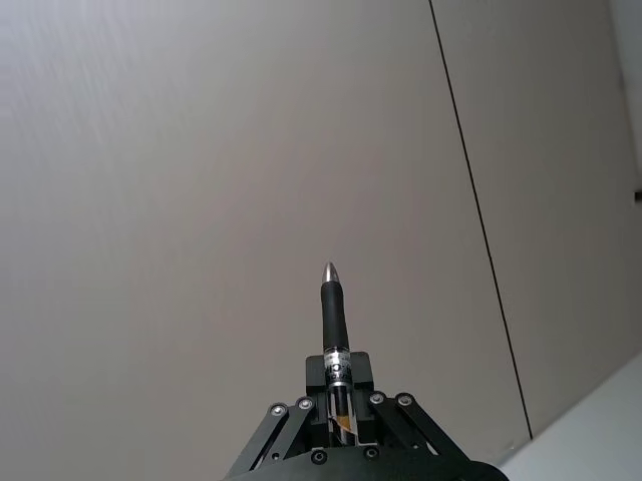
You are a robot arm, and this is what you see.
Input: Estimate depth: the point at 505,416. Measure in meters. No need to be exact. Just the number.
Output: 0.50
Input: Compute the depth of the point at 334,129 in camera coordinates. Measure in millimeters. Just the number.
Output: 413
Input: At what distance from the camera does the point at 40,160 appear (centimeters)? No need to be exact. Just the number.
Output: 30
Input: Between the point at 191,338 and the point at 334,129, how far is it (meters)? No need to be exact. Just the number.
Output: 0.25
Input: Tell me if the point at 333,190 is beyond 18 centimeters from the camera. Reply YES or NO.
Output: YES
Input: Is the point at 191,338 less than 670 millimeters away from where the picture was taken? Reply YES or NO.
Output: YES
